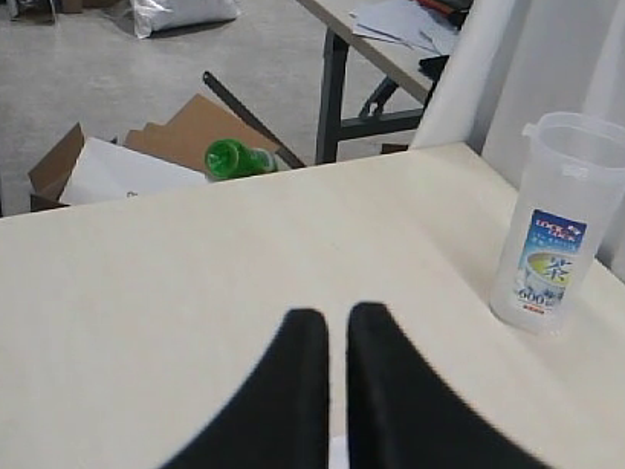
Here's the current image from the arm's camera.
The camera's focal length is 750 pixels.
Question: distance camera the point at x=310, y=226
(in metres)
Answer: 0.753 metres.

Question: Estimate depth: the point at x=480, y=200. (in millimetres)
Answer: 830 millimetres.

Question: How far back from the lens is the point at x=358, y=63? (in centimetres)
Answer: 312.1 centimetres.

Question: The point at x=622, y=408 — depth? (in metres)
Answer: 0.606 metres.

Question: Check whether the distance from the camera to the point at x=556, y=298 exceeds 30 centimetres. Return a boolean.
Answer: True

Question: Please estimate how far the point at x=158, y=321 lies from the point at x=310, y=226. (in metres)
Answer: 0.198 metres.

